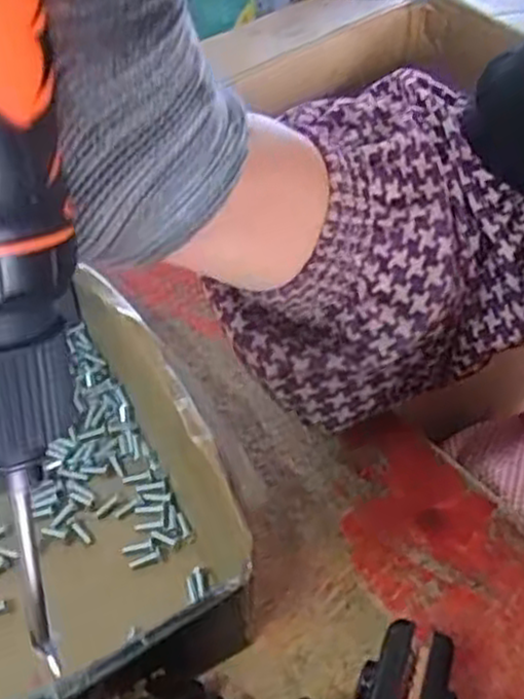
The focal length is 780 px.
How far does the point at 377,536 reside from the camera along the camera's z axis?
0.34 meters

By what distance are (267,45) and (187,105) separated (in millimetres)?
626

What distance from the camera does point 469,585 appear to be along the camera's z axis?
0.33 m

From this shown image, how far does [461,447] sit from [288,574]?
20.4 centimetres

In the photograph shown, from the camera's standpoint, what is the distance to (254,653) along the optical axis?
12.47 inches

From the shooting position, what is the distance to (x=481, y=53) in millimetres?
810

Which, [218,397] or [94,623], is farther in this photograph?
[218,397]

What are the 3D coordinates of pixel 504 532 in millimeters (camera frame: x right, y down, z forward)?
(108, 82, 344)

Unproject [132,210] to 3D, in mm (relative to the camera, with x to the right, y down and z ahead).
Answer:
(-31, -34, 189)

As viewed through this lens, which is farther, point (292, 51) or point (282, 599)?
point (292, 51)

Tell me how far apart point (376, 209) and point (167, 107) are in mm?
113

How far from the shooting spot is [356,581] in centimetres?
33.2

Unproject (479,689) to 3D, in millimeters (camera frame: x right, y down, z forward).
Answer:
(85, 132, 305)

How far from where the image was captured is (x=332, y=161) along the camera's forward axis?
253 mm

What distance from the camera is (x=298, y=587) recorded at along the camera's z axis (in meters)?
0.33

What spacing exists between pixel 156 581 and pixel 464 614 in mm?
129

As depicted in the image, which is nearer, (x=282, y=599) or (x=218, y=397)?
(x=282, y=599)

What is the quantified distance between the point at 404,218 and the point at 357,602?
0.16 m

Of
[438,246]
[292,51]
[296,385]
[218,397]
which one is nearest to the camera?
[438,246]

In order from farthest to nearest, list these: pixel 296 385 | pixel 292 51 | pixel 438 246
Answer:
pixel 292 51 > pixel 296 385 > pixel 438 246

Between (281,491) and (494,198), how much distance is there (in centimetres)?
16.1

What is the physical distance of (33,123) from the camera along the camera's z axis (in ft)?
0.53

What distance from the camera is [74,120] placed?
17.3 cm
